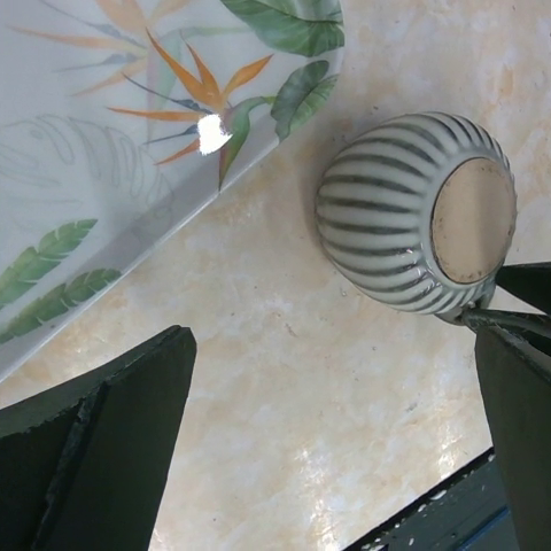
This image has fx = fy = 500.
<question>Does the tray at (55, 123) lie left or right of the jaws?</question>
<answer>Left.</answer>
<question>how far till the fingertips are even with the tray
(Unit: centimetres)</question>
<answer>9.1cm.</answer>
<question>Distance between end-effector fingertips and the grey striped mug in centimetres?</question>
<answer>9.2cm.</answer>
